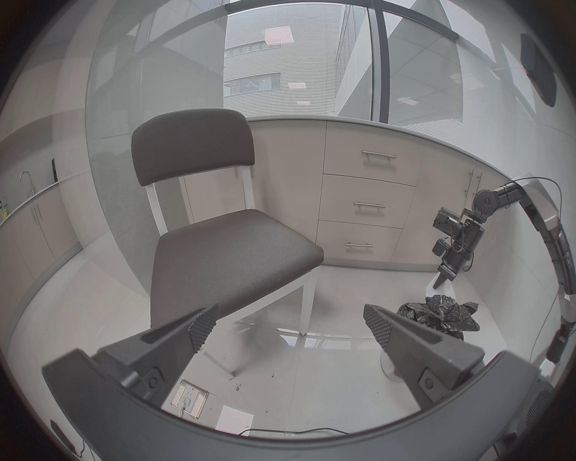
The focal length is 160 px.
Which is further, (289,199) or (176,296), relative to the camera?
(289,199)

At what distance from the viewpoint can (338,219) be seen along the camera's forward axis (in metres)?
0.73

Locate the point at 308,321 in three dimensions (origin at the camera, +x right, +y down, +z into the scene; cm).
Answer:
(7.9, 33.1, 51.7)

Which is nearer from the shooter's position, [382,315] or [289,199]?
[382,315]

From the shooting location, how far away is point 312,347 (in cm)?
52.3

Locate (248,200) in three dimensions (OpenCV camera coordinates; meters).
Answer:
(-0.148, -0.119, 0.593)

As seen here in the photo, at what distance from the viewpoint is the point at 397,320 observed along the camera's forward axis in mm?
63

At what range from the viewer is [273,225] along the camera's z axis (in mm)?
454

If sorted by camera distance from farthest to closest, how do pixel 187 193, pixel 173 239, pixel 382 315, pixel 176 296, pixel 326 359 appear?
pixel 187 193 → pixel 326 359 → pixel 173 239 → pixel 176 296 → pixel 382 315

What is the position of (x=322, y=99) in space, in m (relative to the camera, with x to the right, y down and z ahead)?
(0.256, -0.945, 0.902)

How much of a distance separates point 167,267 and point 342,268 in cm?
90.0

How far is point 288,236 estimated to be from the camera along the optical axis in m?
0.40

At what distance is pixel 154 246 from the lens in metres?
0.66

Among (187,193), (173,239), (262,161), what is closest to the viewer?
(173,239)

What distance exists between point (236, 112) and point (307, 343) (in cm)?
89.8

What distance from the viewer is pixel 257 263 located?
31.1 cm

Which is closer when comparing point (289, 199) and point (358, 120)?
point (358, 120)

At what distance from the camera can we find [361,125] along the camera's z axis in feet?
1.67

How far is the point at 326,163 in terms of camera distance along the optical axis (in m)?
0.62

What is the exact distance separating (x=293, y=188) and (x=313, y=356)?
0.71 m

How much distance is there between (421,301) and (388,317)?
38.38 inches

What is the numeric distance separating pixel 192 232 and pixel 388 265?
1048mm

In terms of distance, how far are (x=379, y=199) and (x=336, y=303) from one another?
53.8 cm
